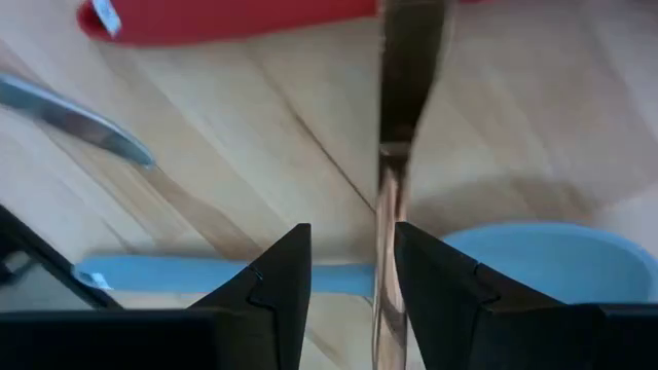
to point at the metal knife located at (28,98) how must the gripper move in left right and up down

14.8 cm left and 3.8 cm up.

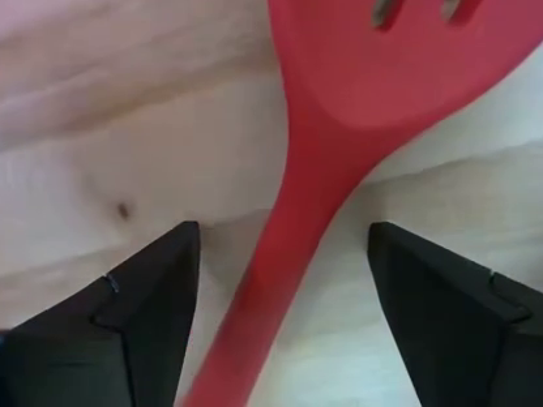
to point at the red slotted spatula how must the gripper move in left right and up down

1.7 cm right and 4.1 cm up.

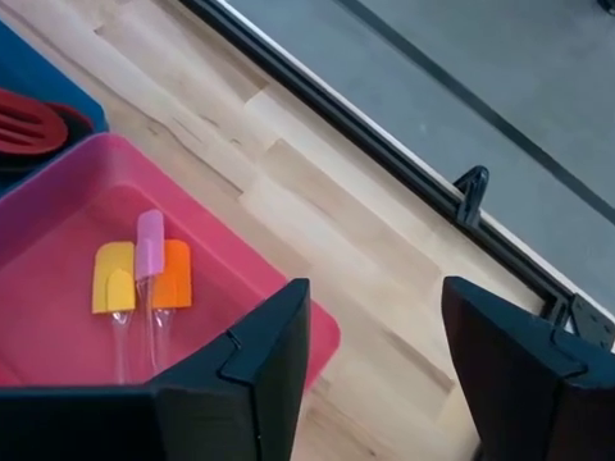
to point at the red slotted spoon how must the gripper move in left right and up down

29.3 cm left and 1.8 cm up.

